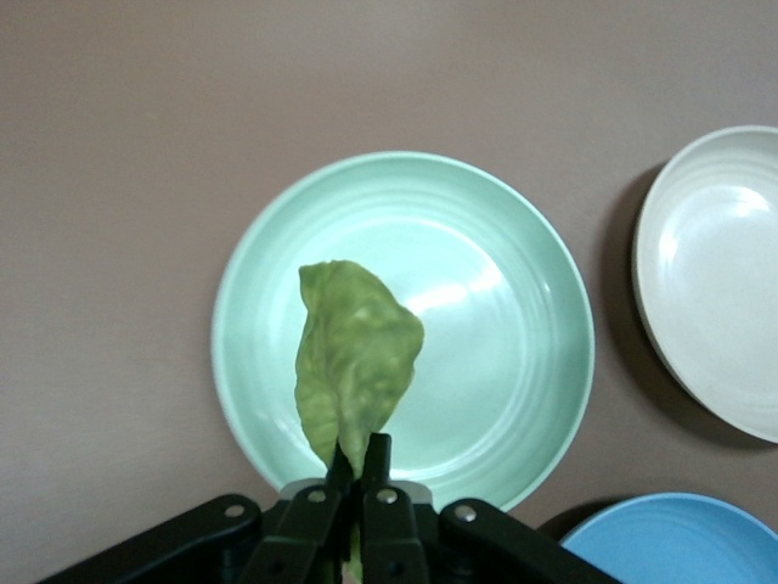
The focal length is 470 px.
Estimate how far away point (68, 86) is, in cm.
26.1
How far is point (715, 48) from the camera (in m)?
0.34
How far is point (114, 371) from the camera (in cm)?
24.1
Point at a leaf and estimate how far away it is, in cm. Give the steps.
Location: (359, 353)
Endpoints: (295, 367), (413, 372)
Size in the image = sqrt((413 - 295)^2 + (372 - 367)^2) = 118 px
Physical size: about 4.0 cm
Depth = focal length * physical size / size in the image = 470 * 4.0 / 118 = 15.9 cm
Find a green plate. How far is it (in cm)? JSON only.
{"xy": [512, 366], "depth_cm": 26.9}
